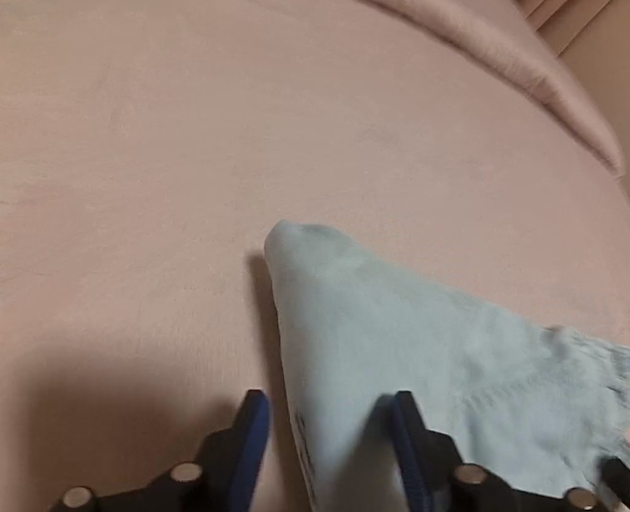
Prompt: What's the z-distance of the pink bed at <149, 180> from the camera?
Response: Roughly 0.171 meters from the viewpoint.

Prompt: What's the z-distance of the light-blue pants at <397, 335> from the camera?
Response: Roughly 0.151 meters from the viewpoint.

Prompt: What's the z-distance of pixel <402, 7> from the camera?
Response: Roughly 0.432 meters from the viewpoint.

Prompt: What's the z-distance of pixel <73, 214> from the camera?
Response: Roughly 0.145 meters from the viewpoint.

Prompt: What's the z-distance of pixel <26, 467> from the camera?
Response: Roughly 0.089 meters from the viewpoint.

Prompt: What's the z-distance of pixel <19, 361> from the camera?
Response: Roughly 0.107 meters from the viewpoint.

